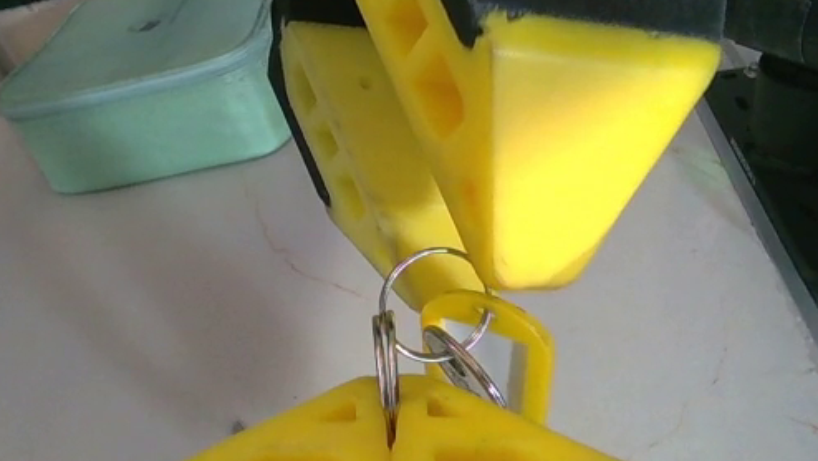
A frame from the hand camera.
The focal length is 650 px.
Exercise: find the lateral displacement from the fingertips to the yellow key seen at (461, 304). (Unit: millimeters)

11 right

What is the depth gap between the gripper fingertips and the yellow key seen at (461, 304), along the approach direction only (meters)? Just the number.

0.020

